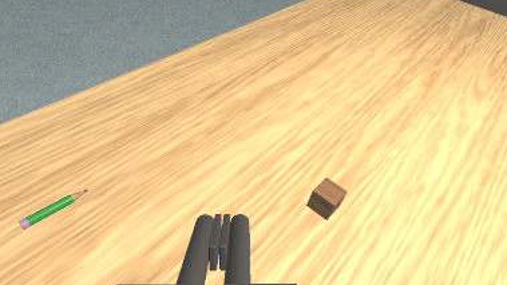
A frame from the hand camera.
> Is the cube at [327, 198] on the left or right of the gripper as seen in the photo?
Right.
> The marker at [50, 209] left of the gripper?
Yes.
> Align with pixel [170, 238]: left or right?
Left.
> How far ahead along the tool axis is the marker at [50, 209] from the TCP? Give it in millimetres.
267 millimetres.
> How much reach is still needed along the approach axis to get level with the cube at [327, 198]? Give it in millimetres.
302 millimetres.
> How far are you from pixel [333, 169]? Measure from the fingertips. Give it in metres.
0.441 metres.
